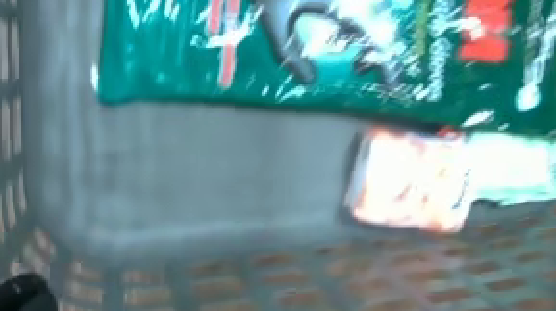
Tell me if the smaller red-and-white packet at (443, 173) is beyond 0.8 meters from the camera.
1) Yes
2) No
2
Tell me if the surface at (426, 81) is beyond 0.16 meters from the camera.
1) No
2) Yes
2
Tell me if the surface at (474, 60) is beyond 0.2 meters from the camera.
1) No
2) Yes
2
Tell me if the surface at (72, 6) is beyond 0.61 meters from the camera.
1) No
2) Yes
1
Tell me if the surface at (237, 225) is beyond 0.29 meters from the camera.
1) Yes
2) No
1
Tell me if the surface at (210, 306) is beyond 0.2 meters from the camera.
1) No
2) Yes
2
